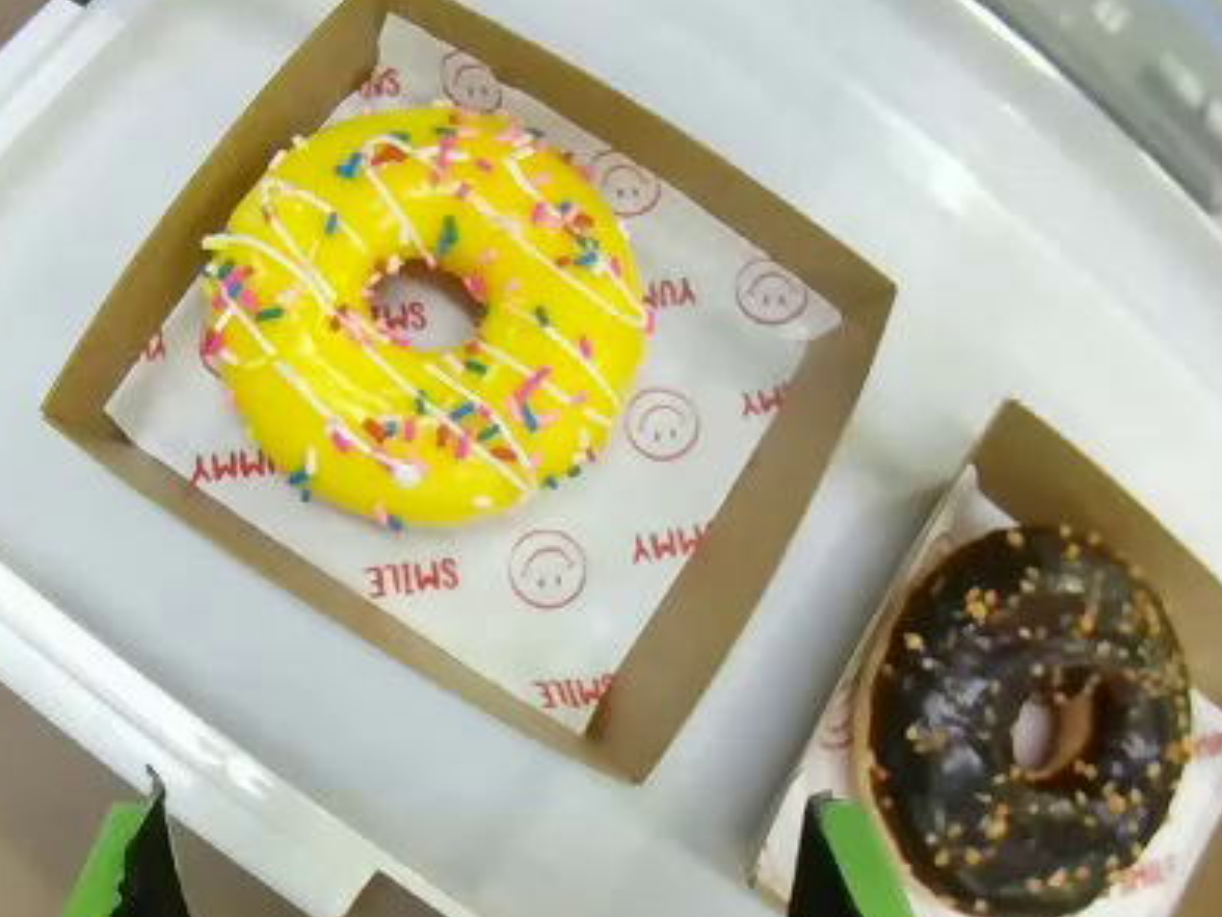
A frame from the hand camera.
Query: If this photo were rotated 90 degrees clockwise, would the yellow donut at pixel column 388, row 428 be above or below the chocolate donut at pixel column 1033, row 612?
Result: above
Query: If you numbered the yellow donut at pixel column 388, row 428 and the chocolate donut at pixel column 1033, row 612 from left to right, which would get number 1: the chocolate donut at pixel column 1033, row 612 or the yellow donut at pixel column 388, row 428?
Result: the yellow donut
